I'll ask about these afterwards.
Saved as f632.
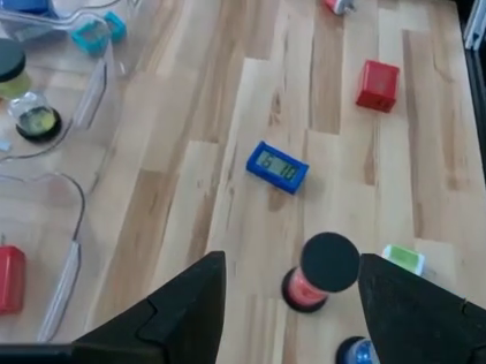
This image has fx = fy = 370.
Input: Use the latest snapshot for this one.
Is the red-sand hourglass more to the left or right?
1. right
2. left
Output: 1
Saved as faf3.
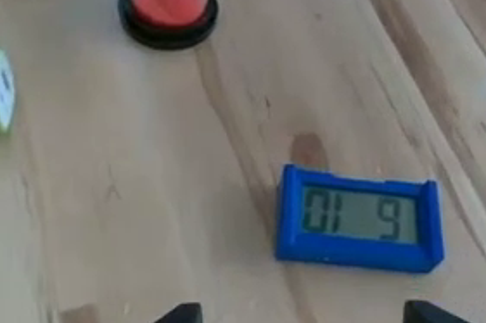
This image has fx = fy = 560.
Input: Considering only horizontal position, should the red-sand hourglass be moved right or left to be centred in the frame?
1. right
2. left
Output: 1
